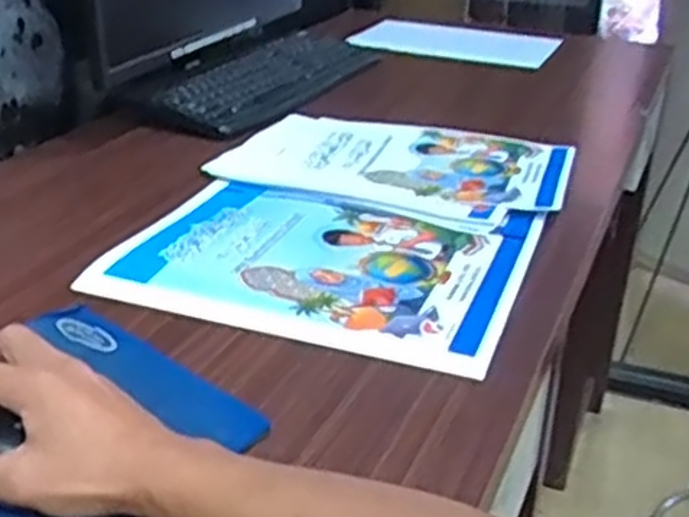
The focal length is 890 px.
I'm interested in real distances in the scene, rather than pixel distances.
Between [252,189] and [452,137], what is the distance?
281 mm

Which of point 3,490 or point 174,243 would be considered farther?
point 174,243

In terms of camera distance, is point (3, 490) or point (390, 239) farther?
point (390, 239)

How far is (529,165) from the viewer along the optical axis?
98.1cm

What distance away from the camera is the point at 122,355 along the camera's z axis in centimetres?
60.8

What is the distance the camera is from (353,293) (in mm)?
692

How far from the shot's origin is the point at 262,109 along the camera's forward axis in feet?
3.537

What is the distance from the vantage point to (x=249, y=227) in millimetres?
783

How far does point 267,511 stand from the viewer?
0.404m

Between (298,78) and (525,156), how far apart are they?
13.83 inches

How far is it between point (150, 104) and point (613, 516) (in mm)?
1156

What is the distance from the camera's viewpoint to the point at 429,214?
0.855 m

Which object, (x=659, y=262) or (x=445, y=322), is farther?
(x=659, y=262)

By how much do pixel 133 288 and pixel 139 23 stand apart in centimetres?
87.3

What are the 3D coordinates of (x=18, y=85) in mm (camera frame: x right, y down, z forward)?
(-363, -192, 975)

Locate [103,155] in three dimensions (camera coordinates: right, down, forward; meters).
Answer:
(-0.274, -0.118, 1.002)

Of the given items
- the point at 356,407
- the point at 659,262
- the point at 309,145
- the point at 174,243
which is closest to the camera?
the point at 356,407

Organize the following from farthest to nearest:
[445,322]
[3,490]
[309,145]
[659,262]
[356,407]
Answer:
[659,262]
[309,145]
[445,322]
[356,407]
[3,490]

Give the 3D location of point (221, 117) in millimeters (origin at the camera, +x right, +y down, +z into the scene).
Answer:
(-145, -166, 1046)

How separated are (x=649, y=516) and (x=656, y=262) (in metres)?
1.238

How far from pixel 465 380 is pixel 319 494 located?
0.214 meters

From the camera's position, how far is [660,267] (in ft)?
9.029

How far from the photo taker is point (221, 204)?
85.8 centimetres
